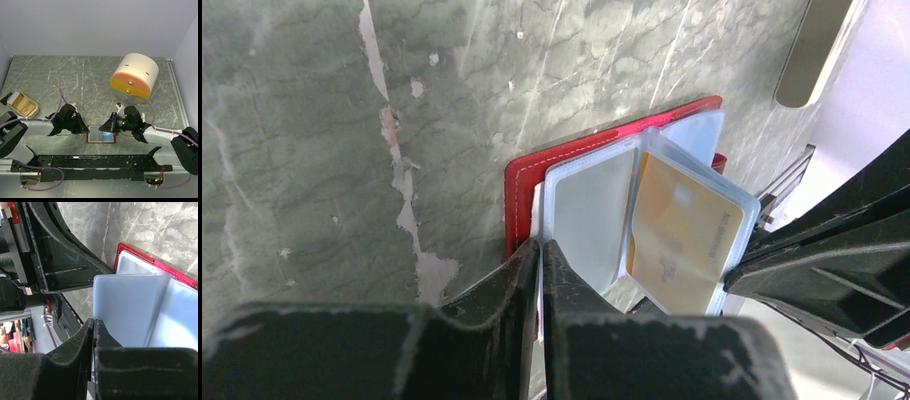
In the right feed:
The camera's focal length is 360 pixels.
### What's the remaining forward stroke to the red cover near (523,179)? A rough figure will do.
1 cm

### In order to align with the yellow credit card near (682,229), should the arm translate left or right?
Right

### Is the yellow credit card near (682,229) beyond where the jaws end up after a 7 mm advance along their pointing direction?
Yep

